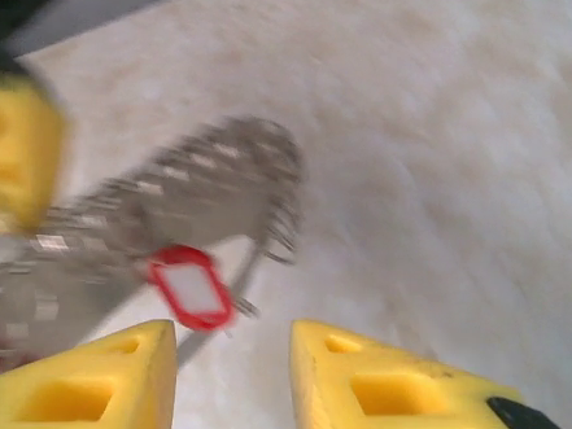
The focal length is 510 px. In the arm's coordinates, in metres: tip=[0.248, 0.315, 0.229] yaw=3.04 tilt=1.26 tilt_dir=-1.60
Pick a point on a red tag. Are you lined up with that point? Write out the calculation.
Red tag: pixel (190, 289)
Spot straight below the gripper: below the picture
Error right in the picture ≈ -0.027 m
Error up in the picture ≈ 0.049 m
Picture right, in the arm's axes = (cos(yaw), sin(yaw)) = (cos(3.04), sin(3.04)) = (-0.995, 0.101)
Picture up, in the arm's axes = (-sin(yaw), cos(yaw)) = (-0.101, -0.995)
Move = error right × picture right + error up × picture up = -0.027 × (-0.995, 0.101) + 0.049 × (-0.101, -0.995) = (0.022, -0.051) m
Goal = tip + move = (0.248, 0.315) + (0.022, -0.051) = (0.270, 0.264) m
Distance to move = √(0.022² + (-0.051)²) = 0.056 m
Lined up (within 0.02 m)? 0.056 ≥ 0.02, so no
